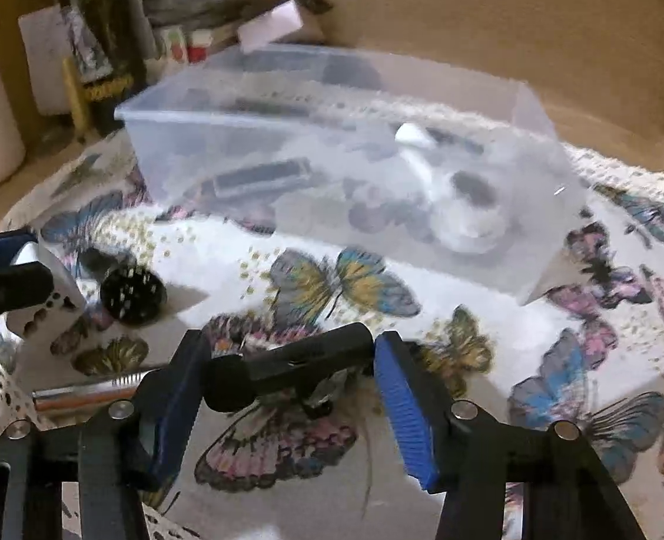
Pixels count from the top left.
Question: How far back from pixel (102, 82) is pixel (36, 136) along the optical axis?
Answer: With pixel (102, 82) set to zero depth, pixel (36, 136) sits at 57 millimetres.

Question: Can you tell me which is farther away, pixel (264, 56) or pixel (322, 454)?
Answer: As for pixel (264, 56) and pixel (322, 454), the farther away is pixel (264, 56).

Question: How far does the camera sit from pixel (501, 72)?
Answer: Pixel (501, 72) lies at roughly 310 millimetres from the camera.

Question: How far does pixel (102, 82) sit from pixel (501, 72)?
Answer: The straight-line distance between pixel (501, 72) and pixel (102, 82) is 401 millimetres.

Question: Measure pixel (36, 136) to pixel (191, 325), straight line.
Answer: A string stretched from pixel (36, 136) to pixel (191, 325) would measure 387 millimetres.

